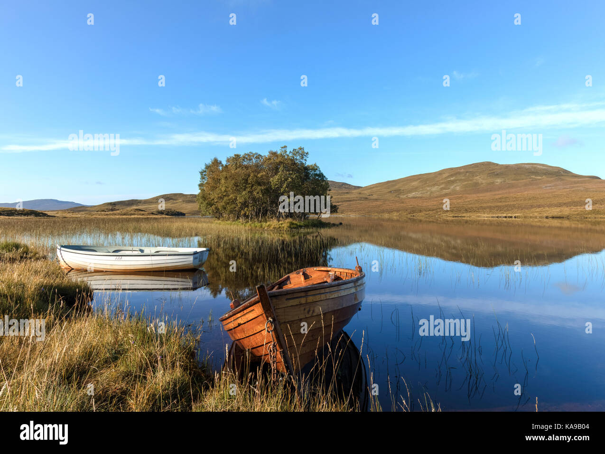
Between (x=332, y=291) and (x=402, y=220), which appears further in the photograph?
(x=402, y=220)

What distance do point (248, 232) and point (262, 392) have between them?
29.4 meters

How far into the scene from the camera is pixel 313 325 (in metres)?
6.14

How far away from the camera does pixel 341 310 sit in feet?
23.2

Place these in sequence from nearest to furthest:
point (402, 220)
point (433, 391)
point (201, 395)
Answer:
point (201, 395)
point (433, 391)
point (402, 220)

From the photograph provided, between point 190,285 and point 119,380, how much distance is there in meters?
9.48

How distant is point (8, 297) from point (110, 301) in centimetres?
243

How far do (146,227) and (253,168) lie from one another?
16.3m

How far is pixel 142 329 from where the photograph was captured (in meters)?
6.45

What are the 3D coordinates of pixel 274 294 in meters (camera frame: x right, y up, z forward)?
(-0.47, -1.16, 5.38)

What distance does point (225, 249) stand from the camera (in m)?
24.8

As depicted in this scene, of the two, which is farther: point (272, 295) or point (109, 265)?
point (109, 265)

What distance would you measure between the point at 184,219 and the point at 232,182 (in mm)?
31003

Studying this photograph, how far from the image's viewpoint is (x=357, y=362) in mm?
6991

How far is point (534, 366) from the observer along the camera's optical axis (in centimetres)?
679

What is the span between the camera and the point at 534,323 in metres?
9.38

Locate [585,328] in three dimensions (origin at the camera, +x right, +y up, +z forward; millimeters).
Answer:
(8274, -2966, 9098)

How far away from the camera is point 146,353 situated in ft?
18.0

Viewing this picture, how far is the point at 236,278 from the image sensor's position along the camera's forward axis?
1498cm

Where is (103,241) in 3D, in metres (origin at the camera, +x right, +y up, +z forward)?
(-15.43, -1.13, 24.40)

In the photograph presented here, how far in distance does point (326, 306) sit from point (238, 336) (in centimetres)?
189

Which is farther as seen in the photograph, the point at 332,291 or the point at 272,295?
the point at 332,291

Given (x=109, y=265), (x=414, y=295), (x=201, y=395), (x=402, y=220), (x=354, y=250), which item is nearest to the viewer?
(x=201, y=395)
